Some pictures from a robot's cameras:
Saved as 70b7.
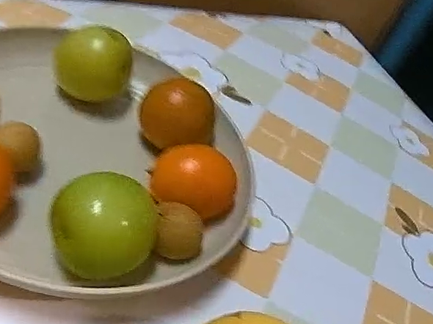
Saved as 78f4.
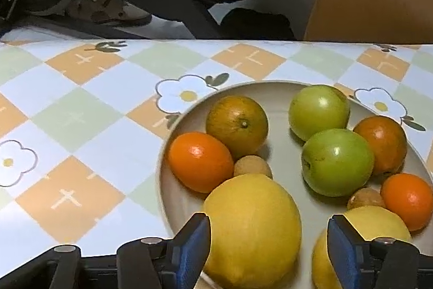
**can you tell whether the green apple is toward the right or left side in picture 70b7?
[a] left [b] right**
[a]

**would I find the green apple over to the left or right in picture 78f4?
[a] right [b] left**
[a]

